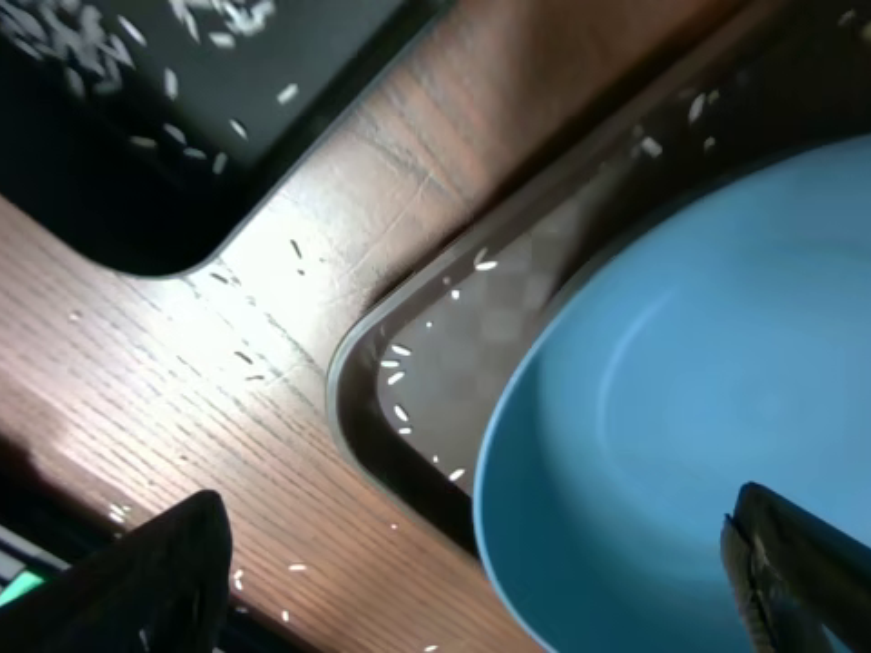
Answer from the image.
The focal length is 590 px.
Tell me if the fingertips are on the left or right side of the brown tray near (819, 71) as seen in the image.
left
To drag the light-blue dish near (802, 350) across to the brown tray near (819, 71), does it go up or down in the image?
up
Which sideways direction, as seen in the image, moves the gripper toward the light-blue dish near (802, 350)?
right
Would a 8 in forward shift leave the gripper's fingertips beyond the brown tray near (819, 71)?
yes
